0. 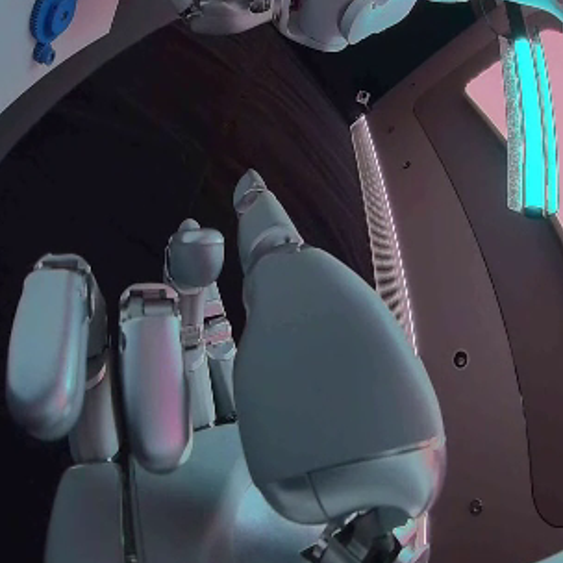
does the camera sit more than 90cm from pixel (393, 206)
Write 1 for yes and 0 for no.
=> 1
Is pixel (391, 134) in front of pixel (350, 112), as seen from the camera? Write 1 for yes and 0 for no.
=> 1
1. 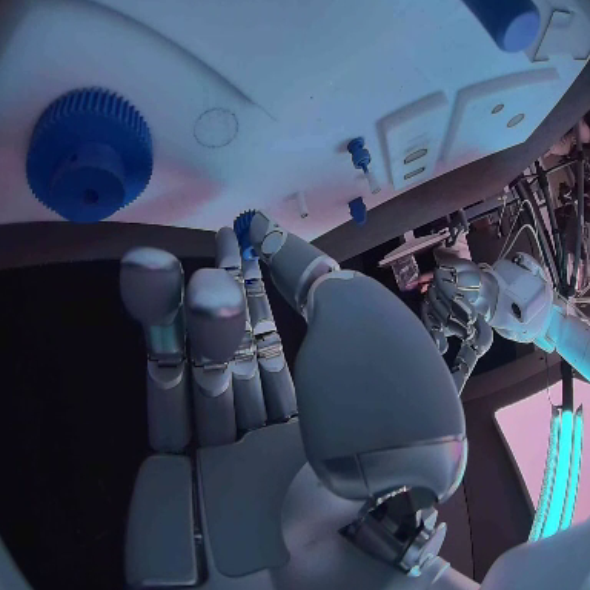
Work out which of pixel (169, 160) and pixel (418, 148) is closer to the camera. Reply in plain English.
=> Pixel (169, 160) is the nearer one.
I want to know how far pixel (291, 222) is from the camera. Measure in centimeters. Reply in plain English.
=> I'd say 24cm.
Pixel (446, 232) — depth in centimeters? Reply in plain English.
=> That's 126cm.
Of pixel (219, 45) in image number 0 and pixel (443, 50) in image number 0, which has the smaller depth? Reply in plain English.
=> Pixel (219, 45) in image number 0, I think.
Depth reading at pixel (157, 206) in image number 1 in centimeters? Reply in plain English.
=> Looks like 12cm.
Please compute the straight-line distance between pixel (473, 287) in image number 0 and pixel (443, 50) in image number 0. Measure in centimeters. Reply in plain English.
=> 221cm or so.
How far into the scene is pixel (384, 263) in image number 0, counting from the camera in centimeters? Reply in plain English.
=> 177cm, roughly.
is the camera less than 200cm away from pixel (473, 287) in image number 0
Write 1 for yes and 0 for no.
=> 1
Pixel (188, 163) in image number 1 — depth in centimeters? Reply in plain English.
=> I'd estimate 10cm.
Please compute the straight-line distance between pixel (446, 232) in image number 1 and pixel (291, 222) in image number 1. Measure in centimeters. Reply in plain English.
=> approx 155cm
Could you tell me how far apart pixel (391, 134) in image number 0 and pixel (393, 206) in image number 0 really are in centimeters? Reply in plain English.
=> The distance is about 77cm.
